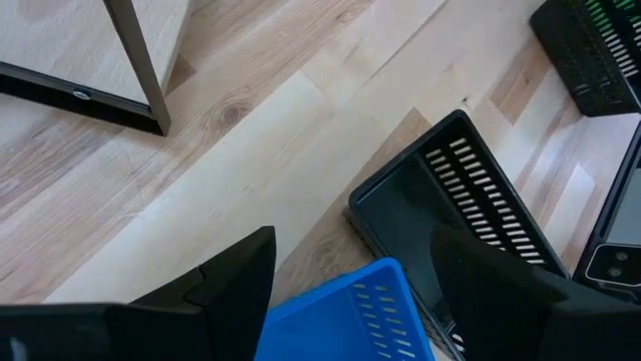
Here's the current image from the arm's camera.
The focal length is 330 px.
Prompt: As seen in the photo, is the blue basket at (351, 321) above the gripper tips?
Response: No.

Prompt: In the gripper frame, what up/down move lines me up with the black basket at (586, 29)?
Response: Move the gripper 3.5 inches up.

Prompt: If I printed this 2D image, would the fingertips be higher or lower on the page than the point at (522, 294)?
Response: In the 2D image, the fingertips appear higher than the point at (522, 294).

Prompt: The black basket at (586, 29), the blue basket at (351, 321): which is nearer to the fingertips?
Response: Looks like the blue basket.

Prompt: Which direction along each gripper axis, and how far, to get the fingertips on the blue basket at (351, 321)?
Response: Shift 0.4 inches right, 4.5 inches down and 3.3 inches forward.

